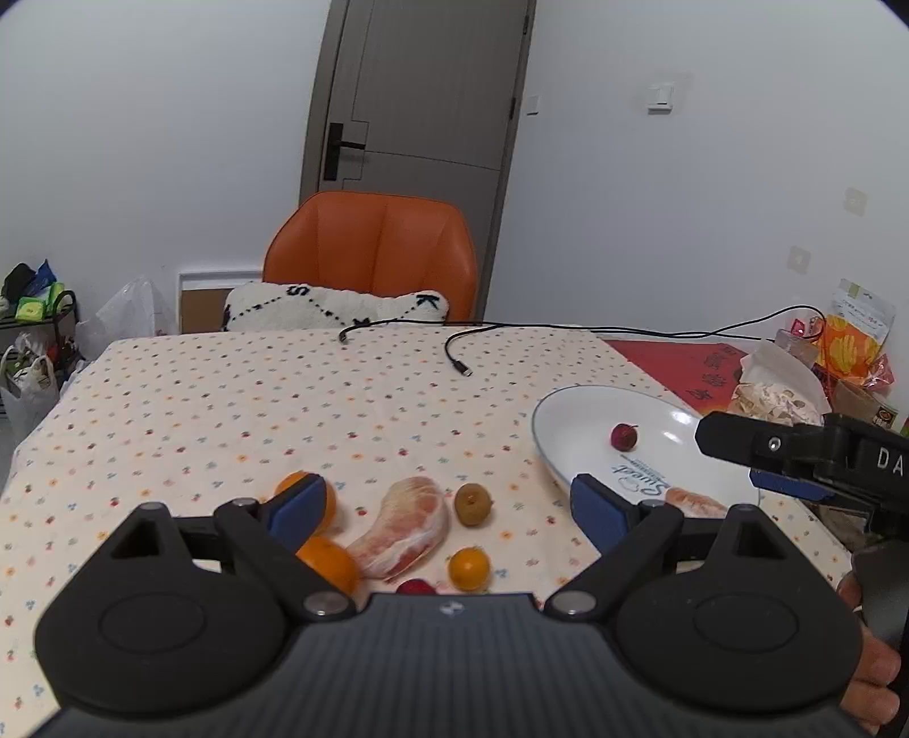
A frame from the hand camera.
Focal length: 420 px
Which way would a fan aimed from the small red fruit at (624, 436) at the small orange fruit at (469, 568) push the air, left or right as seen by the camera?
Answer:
left
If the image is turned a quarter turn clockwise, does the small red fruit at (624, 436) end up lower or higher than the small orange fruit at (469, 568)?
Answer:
lower
